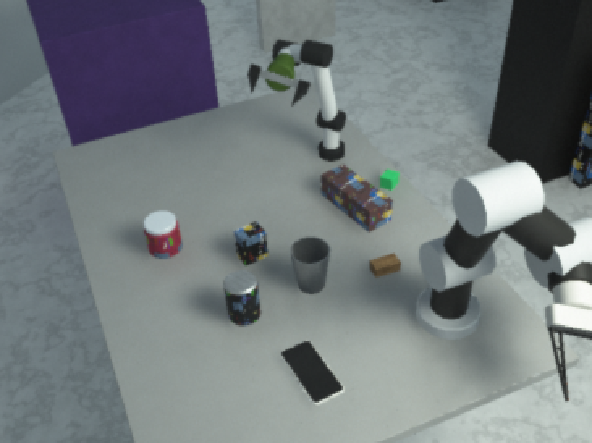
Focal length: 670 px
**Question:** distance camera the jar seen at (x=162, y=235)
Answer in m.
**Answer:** 1.62 m

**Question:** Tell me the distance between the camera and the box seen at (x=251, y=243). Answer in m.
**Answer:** 1.60 m

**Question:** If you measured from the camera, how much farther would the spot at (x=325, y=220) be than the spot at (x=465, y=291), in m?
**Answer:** 0.37 m

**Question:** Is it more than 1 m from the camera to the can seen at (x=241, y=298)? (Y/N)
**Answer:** Y

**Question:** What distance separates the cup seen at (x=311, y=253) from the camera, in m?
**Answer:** 1.57 m

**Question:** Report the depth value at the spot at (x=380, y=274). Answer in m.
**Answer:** 1.58 m

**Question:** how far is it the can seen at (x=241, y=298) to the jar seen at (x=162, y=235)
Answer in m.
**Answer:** 0.31 m

